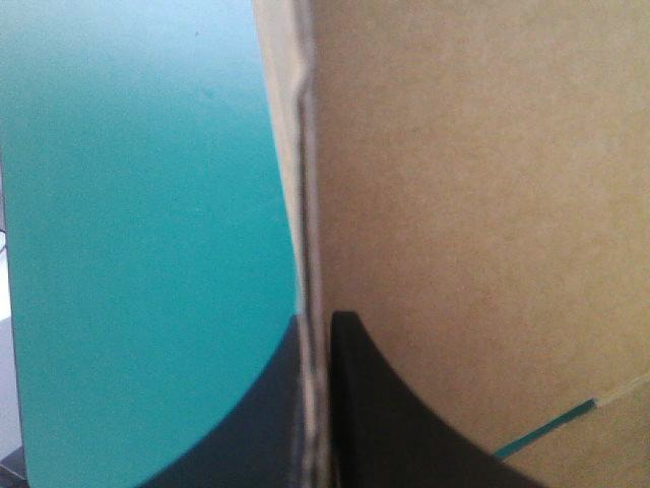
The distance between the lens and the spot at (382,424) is 7.2cm.
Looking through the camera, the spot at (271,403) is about 7.9cm away.
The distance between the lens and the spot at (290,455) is 6.5cm.
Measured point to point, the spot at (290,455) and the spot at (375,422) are 1.4cm apart.
